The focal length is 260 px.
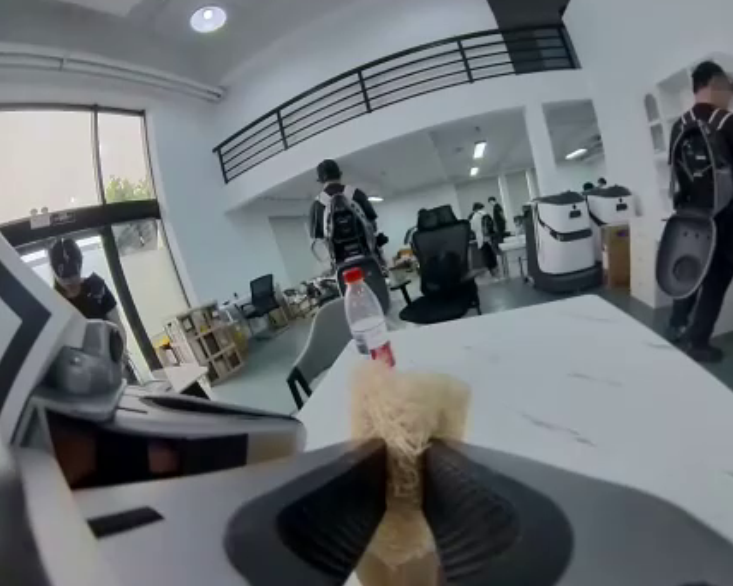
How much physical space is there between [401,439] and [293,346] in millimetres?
3464

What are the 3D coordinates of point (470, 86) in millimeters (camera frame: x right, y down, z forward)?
(1228, -2713, 2691)

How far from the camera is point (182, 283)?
151.97 inches

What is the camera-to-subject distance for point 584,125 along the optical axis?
3189 millimetres

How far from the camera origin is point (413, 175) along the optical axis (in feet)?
17.933

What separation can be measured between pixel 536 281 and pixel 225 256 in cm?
477.9

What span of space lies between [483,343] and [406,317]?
1.225 m

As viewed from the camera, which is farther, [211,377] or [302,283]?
[302,283]

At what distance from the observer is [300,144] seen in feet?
11.989

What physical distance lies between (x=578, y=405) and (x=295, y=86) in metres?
4.986

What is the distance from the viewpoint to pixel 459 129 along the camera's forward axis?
3.305 m

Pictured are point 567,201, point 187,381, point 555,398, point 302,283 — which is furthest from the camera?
point 302,283

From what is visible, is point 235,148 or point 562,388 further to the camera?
point 235,148

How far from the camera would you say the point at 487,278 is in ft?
12.817

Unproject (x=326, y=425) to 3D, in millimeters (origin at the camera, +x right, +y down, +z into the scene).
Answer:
(-72, 220, 402)

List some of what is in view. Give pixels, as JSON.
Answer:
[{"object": "scrubber", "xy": [406, 406]}]

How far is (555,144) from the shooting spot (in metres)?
4.461

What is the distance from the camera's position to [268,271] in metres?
5.209
